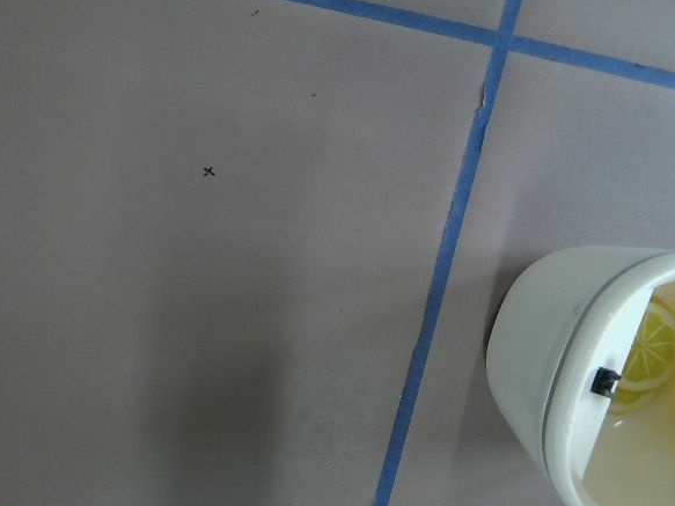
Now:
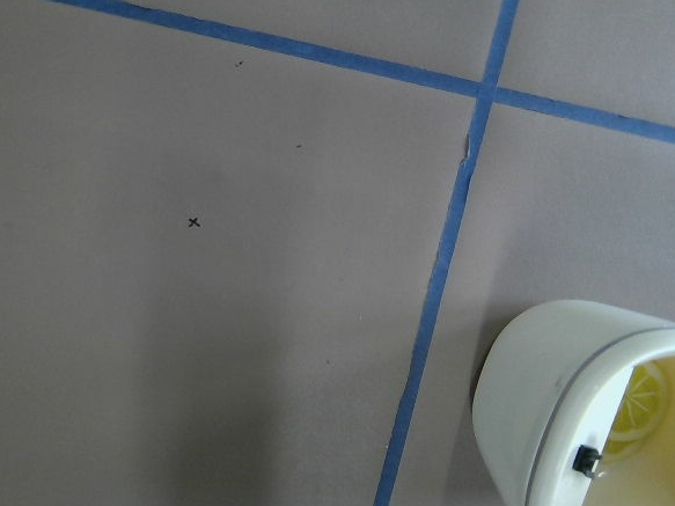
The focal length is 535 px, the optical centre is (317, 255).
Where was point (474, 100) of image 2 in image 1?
[490, 48]
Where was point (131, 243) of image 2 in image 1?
[147, 192]
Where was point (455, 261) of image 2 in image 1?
[470, 210]
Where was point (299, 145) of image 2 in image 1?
[314, 94]
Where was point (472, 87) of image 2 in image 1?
[489, 36]
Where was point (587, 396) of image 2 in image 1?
[606, 316]
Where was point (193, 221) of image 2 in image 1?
[208, 171]
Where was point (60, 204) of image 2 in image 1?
[78, 153]
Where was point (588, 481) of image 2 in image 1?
[606, 405]
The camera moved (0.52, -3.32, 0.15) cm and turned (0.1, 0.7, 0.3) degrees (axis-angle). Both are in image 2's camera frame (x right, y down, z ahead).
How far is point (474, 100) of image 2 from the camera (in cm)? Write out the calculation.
In image 1: (490, 48)
Lens distortion: small
Without the rotation = (490, 48) rotated by (-0.1, -0.7, -0.3) degrees = (482, 49)
Shift in y = 49 - 100 = -51 px
Pixels from centre = 49 - 255 = -206 px
Depth = (focal length * move down - pixels from centre * move ahead) / shift = (535 * (-3.32) - (-206) * 0.15) / (-51) = (-1776.2 - (-30.9)) / (-51) = -1745.3 / (-51) = 34.2 cm
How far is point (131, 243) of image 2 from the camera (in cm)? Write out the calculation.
In image 1: (147, 192)
Lens distortion: small
Without the rotation = (147, 192) rotated by (-0.1, -0.7, -0.3) degrees = (139, 194)
Shift in y = 194 - 243 = -49 px
Pixels from centre = 194 - 255 = -61 px
Depth = (focal length * move down - pixels from centre * move ahead) / shift = (535 * (-3.32) - (-61) * 0.15) / (-49) = (-1776.2 - (-9.15)) / (-49) = -1767.05 / (-49) = 36.1 cm
